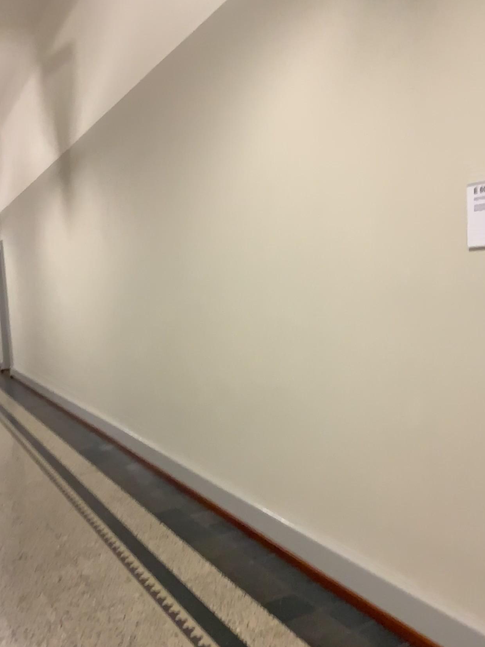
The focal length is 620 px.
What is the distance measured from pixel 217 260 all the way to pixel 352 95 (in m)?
1.42

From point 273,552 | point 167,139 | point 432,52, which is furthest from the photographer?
point 167,139

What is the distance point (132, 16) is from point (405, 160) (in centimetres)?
325

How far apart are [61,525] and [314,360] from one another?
215 cm

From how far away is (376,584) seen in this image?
103 inches

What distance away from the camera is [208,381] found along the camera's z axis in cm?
395

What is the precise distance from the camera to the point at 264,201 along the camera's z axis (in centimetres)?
324

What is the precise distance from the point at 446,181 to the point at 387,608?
1705 mm

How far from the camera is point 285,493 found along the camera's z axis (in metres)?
3.28

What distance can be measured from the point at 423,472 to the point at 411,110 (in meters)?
1.34

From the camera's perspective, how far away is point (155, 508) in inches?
167

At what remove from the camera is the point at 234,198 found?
3509mm

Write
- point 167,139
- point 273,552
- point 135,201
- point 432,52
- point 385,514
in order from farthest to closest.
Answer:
point 135,201 > point 167,139 > point 273,552 > point 385,514 > point 432,52

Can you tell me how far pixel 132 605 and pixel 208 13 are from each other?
10.6ft

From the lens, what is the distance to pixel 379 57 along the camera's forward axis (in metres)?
2.43

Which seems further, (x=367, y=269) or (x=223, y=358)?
(x=223, y=358)

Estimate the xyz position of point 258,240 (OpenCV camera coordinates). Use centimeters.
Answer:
(9, -44, 332)

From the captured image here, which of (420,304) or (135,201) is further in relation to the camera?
(135,201)

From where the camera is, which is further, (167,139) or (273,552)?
(167,139)

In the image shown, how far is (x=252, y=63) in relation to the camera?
326 centimetres

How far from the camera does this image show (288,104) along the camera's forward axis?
3.00m

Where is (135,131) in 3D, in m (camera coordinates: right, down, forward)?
(-0.84, -1.50, 4.89)

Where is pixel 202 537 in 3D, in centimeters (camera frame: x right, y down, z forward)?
(-24, 127, 367)
